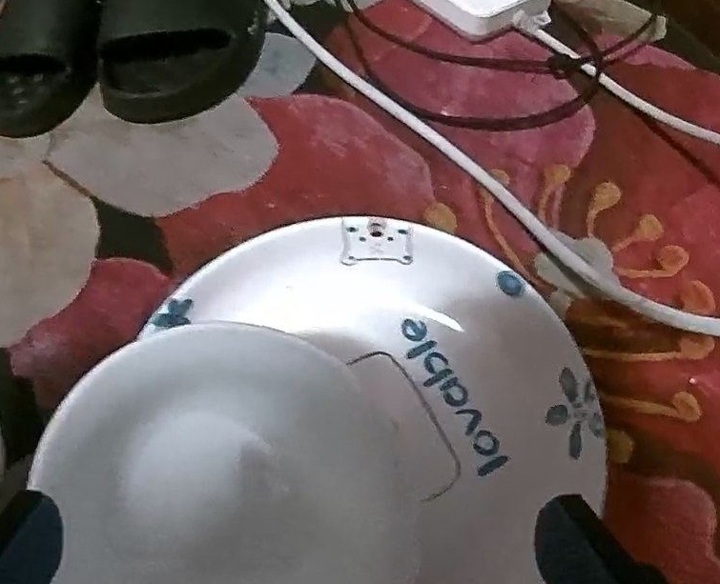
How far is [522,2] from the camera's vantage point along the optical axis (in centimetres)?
35.2

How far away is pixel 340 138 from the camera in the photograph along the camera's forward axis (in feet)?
1.069

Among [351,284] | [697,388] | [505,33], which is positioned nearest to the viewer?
[351,284]

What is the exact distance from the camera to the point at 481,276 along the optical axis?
0.224 metres

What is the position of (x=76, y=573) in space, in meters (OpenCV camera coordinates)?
(-0.078, 0.078, 0.136)

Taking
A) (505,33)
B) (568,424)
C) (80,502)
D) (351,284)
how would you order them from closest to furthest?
(80,502)
(568,424)
(351,284)
(505,33)

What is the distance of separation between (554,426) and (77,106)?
13.21 inches

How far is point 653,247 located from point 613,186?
43 mm

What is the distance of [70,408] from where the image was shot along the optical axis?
0.145 meters

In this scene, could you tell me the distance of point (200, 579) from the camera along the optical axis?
0.151 metres

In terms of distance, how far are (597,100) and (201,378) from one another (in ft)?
1.011

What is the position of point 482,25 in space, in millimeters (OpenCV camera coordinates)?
(82, -173, 347)

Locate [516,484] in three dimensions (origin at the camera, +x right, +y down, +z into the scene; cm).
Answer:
(6.2, 7.2, 21.2)

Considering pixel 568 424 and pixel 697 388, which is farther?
pixel 697 388

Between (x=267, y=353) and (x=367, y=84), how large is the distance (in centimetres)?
22.0

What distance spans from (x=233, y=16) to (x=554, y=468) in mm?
308

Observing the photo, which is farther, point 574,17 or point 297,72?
point 574,17

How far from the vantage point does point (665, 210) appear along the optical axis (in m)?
0.312

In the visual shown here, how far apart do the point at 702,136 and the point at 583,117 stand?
0.255ft

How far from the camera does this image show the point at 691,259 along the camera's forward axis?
0.299 metres

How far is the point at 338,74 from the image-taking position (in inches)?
13.70

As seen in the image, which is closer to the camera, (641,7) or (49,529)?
(49,529)

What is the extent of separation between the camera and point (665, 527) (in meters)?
0.232
